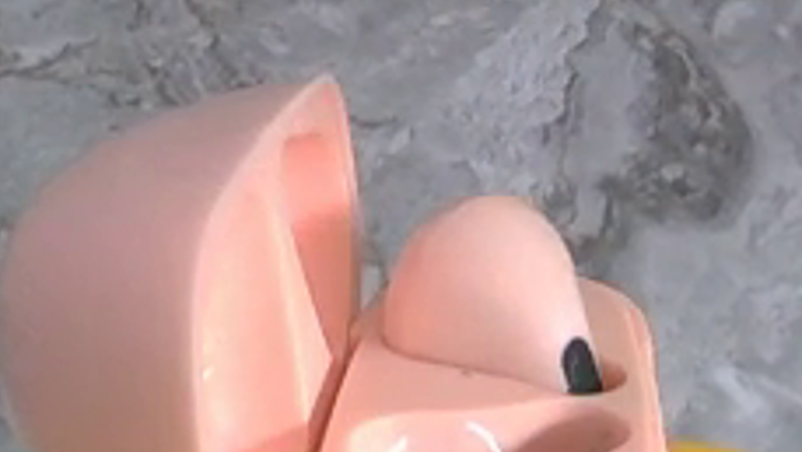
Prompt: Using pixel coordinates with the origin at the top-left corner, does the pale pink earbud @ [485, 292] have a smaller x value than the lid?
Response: No.

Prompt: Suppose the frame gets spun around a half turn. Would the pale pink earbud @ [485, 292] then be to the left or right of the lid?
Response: Left.

